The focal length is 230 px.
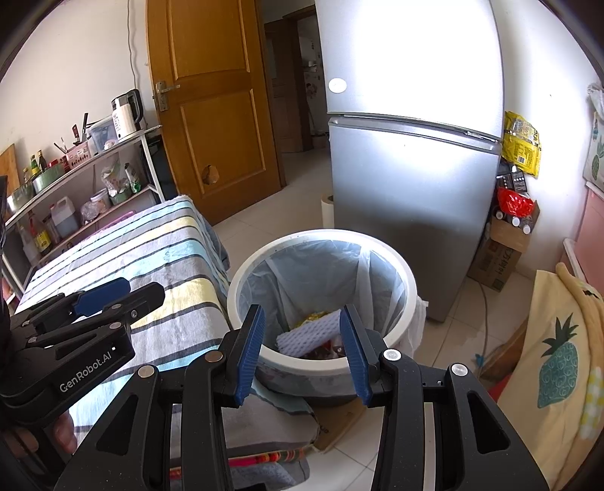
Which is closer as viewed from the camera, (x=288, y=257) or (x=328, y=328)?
(x=328, y=328)

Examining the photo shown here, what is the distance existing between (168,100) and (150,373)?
137.0 centimetres

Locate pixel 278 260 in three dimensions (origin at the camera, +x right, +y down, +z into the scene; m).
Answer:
(-0.035, 0.011, 0.376)

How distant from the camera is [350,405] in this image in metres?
0.382

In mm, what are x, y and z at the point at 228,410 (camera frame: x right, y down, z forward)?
(-52, 114, 135)

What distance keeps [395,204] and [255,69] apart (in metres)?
1.364

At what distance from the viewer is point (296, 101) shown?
2425 mm

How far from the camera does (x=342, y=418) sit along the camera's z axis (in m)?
0.360

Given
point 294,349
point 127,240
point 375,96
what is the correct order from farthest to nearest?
point 375,96 > point 127,240 > point 294,349

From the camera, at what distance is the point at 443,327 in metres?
0.669

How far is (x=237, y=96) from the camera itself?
3.889 feet

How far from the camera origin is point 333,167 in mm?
679

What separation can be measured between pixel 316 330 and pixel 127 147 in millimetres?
1537

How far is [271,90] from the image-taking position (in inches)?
53.15

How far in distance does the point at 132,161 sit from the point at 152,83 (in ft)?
1.760

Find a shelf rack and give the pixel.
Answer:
(76, 178)

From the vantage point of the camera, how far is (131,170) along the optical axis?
1.054 metres

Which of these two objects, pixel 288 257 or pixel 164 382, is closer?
pixel 164 382
